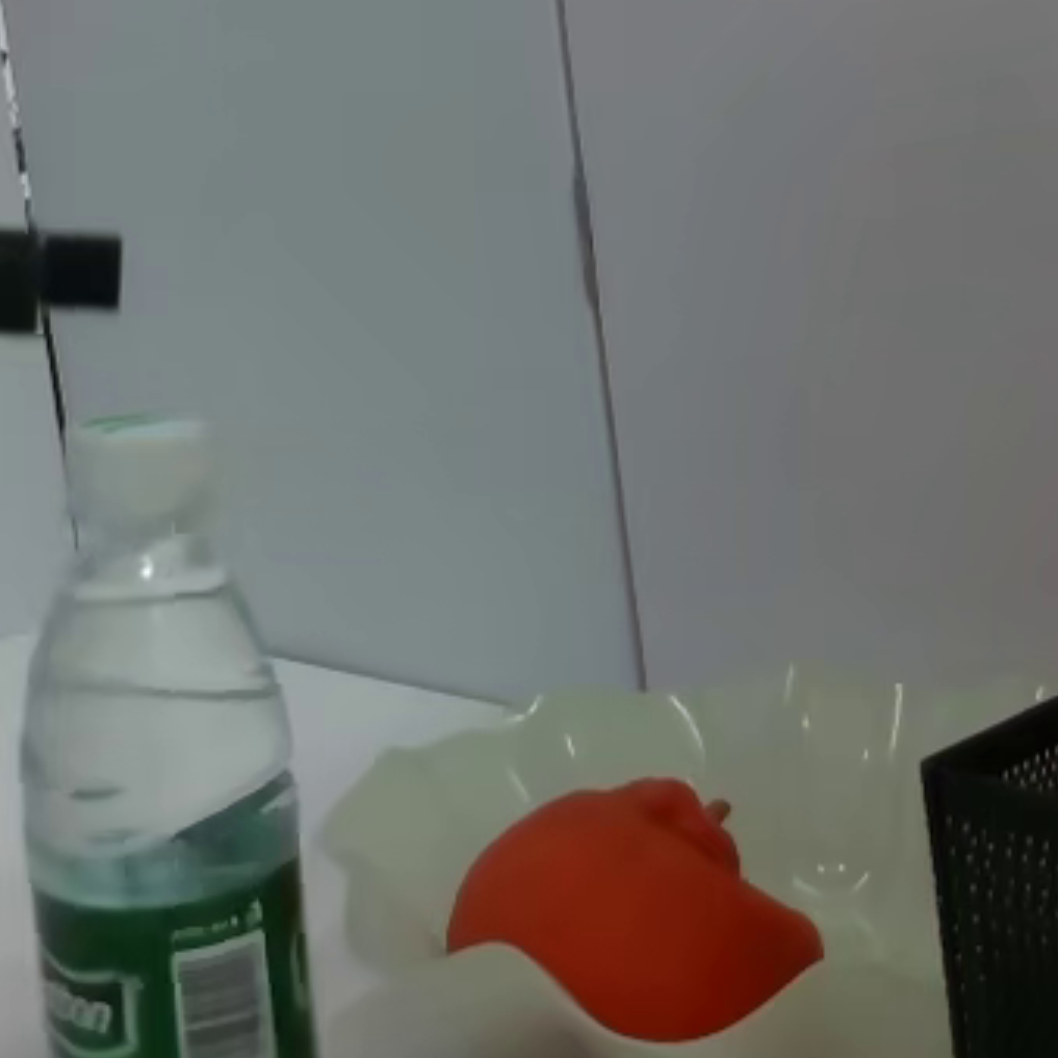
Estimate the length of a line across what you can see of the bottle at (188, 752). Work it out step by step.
Physical size ~ 5.9 cm
Edge pixels: (20, 767), (291, 744)
Size in the image = sqrt((291 - 20)**2 + (767 - 744)**2) = 272 px
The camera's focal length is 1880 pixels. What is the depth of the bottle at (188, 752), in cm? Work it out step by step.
Distance from the camera = focal length * physical size / size in the image = 1880 * 5.9 / 272 = 40.8 cm
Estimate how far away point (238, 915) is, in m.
0.40
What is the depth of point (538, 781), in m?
0.55
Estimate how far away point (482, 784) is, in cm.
54.2
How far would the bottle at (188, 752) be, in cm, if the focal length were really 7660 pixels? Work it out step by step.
Distance from the camera = focal length * physical size / size in the image = 7660 * 5.9 / 272 = 166.2 cm
